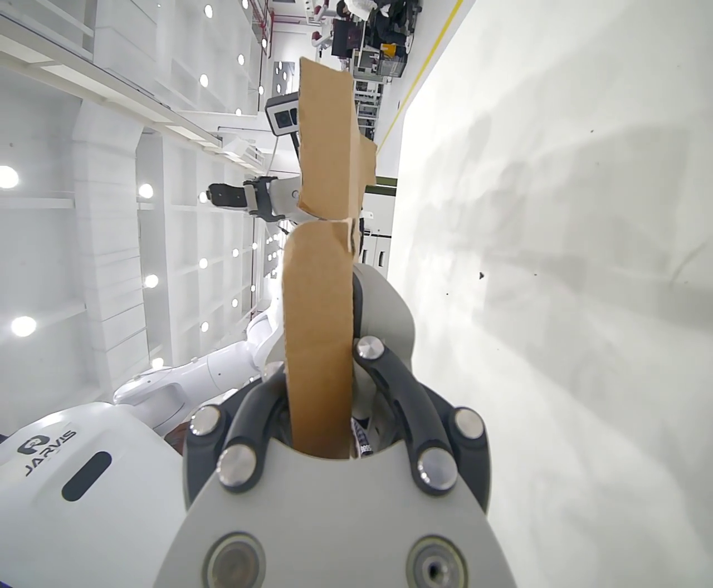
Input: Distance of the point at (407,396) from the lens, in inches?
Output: ~2.8 in.
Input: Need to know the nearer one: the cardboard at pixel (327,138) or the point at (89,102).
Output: The cardboard at pixel (327,138).
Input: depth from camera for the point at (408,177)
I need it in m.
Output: ~0.578 m.
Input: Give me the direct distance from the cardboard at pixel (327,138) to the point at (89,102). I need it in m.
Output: ~5.361 m.
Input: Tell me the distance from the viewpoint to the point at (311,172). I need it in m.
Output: ~0.090 m.
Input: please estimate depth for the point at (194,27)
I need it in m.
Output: ~4.169 m.
